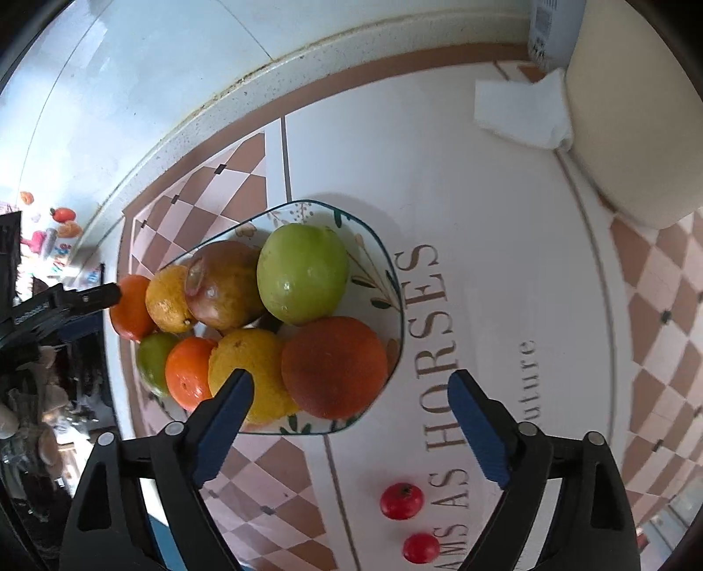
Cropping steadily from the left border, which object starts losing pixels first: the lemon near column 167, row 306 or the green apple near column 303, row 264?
The lemon
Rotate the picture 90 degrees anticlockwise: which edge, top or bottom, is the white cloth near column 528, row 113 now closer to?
Top
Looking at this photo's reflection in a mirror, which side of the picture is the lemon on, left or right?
Right
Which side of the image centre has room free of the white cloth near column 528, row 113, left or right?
Left
